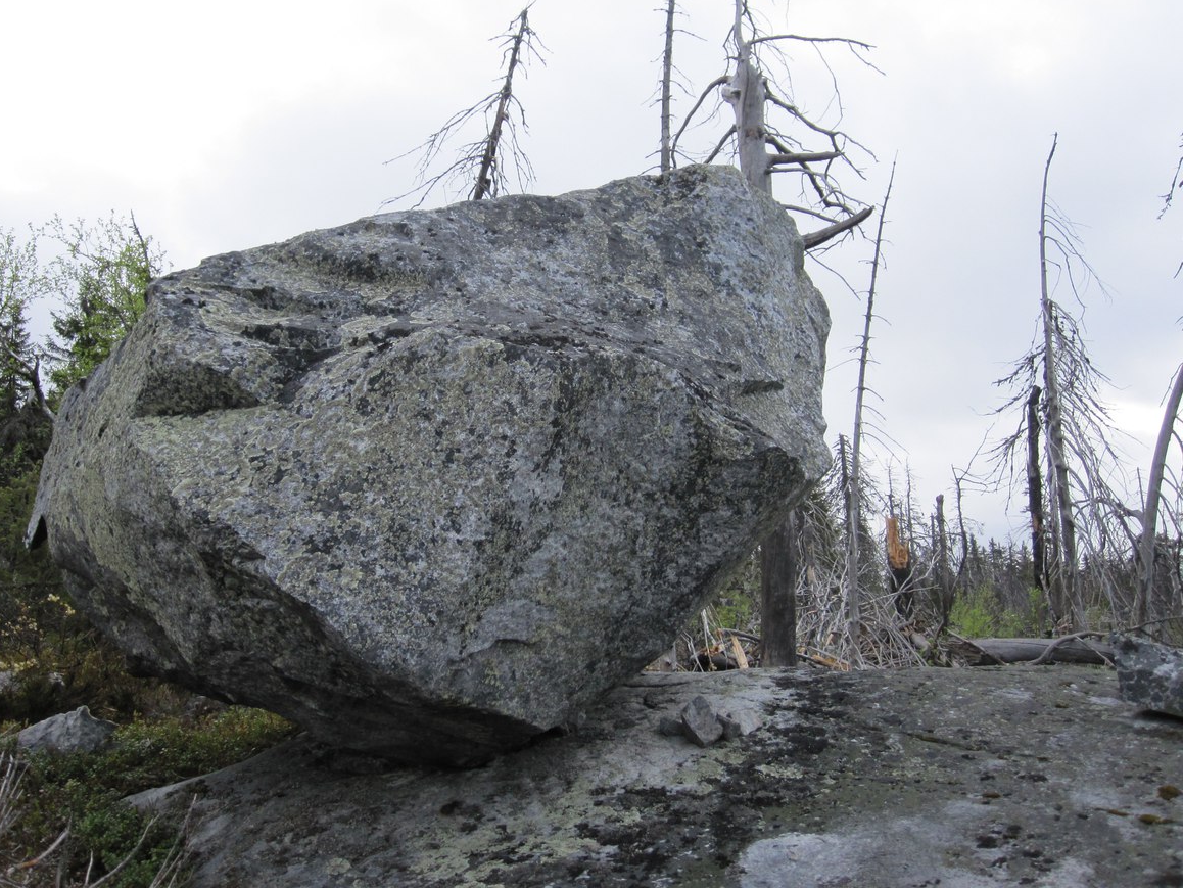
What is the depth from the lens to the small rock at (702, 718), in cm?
486.3
